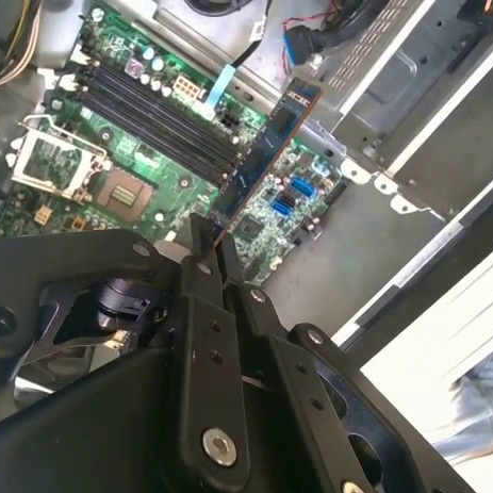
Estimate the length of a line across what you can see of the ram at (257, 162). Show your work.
Real size ≈ 5.4 cm
Edge pixels: (220, 222), (309, 83)
Apparent size = √((309 - 220)² + (222 - 83)²) = 165 px
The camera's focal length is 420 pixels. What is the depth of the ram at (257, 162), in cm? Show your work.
Depth = focal length × real size / apparent size = 420 × 5.4 / 165 = 13.7 cm
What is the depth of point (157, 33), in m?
0.311
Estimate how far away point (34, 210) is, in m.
0.371
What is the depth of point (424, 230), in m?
0.245
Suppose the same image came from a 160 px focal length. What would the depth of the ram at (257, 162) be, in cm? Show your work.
Depth = focal length × real size / apparent size = 160 × 5.4 / 165 = 5.2 cm
